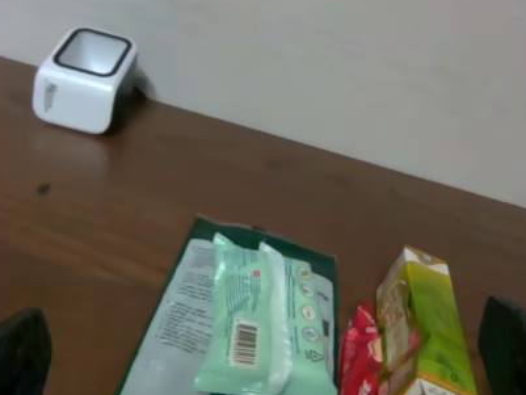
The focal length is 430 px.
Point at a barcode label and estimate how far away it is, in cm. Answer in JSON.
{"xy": [244, 331], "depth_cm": 26.4}
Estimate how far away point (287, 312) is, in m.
0.287
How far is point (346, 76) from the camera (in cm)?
57.2
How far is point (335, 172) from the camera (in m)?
0.570
